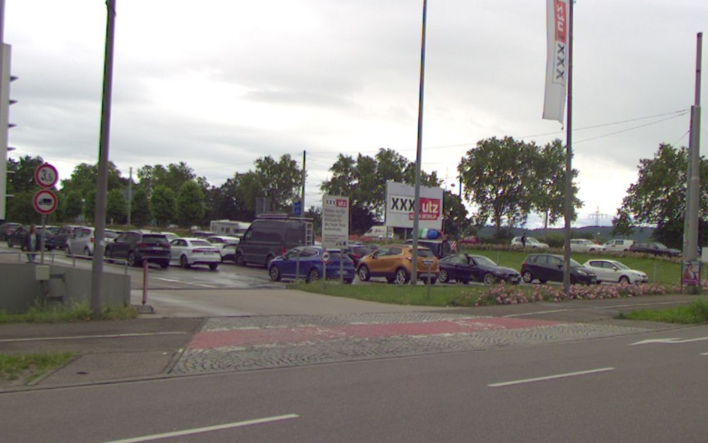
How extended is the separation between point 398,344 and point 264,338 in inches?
92.9

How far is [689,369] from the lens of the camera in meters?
10.7

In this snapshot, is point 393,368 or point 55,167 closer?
point 393,368

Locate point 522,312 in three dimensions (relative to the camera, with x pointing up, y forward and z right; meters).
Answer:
(-2.29, 19.46, 4.39)

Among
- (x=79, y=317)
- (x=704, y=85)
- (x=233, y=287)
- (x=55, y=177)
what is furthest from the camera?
(x=704, y=85)

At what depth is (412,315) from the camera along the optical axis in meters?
17.9

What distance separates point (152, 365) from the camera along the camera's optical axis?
9677mm

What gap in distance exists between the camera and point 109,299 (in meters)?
16.4

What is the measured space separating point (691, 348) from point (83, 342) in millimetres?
10450

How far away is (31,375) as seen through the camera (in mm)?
8659

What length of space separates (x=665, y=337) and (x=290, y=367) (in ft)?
30.1

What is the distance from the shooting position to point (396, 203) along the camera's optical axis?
241ft

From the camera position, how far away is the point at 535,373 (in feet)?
32.8

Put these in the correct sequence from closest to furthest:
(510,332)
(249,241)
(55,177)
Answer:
(510,332), (55,177), (249,241)

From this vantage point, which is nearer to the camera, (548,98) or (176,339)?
(176,339)

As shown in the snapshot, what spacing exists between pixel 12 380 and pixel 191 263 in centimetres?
2704

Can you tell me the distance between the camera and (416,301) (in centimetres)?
2129

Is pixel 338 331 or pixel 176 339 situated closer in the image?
pixel 176 339

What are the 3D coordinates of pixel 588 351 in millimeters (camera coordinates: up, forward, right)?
(-2171, 12991, 4058)

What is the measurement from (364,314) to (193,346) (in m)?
6.80

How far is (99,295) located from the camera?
45.6 feet

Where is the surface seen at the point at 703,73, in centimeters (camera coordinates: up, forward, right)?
(548, 2946, 1348)

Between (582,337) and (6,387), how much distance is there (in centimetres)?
1134
